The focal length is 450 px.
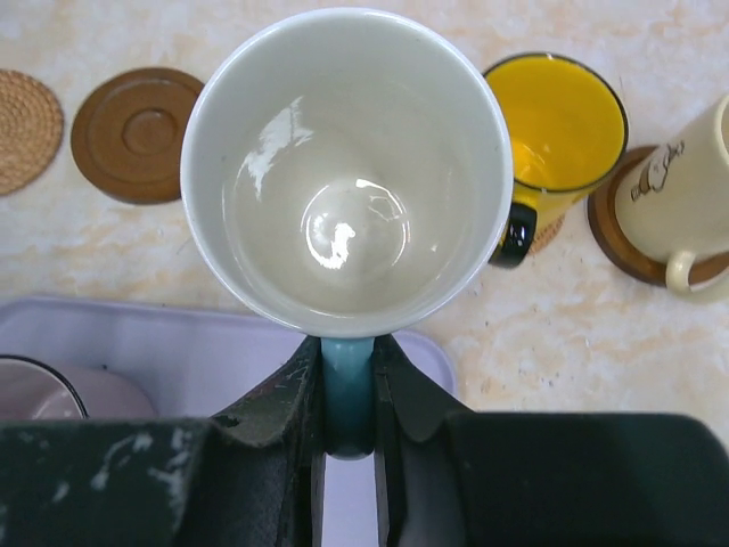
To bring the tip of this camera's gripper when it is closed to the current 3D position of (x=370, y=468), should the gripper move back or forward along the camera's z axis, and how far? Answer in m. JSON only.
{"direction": "forward", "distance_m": 0.123}

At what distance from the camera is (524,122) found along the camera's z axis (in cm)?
29.8

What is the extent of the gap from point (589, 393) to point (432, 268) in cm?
22.0

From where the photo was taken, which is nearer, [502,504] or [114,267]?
[502,504]

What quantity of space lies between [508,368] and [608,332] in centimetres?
7.6

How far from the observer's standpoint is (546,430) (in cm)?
3.3

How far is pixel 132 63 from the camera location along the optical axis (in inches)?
13.65

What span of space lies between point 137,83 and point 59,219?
0.12 meters

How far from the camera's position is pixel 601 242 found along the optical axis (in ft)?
1.04

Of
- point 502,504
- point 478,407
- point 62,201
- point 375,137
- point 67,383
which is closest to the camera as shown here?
point 502,504

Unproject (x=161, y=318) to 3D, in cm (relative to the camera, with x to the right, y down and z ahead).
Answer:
(-13.3, 2.7, 29.1)

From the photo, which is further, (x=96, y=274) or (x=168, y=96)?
(x=168, y=96)

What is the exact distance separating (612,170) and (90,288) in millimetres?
327

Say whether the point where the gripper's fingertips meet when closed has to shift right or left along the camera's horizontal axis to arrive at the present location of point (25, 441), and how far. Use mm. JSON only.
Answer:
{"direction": "left", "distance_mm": 21}

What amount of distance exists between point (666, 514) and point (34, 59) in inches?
18.01

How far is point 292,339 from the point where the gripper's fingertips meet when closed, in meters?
0.15

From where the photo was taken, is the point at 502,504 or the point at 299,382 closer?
the point at 502,504

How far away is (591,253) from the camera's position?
0.32 metres

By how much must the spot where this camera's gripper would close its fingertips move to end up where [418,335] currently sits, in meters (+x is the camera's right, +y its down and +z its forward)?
(0.039, 0.017, 0.139)

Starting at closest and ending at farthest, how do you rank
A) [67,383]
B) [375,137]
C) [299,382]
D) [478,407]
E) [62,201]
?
[299,382] < [375,137] < [67,383] < [478,407] < [62,201]

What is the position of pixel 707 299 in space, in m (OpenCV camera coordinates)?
(0.197, 0.013, 0.254)

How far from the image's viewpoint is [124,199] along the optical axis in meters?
0.31

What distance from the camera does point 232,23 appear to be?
0.36 metres

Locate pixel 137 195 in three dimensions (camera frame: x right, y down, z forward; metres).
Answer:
(-0.157, -0.056, 0.306)

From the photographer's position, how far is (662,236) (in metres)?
0.29

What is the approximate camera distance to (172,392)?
11.00 inches

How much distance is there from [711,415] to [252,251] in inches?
12.71
